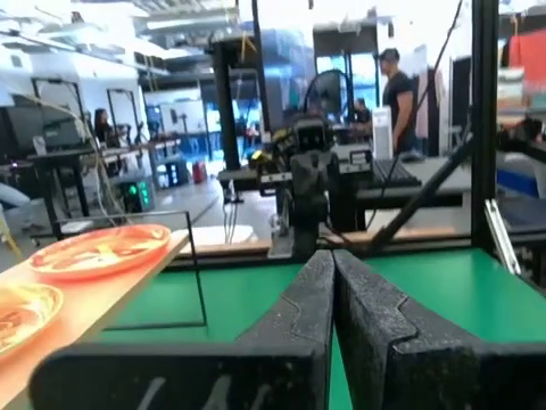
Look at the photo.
Which sits in front relative to the camera, the point at (104, 63) or the point at (490, 126)?
=> Closer: the point at (490, 126)
Please verify whether the lens is less than 3 ft from the point at (168, 236). (Y/N)
=> Y
Range to the point at (2, 262)? No need to be exact.
=> That's 11 ft.
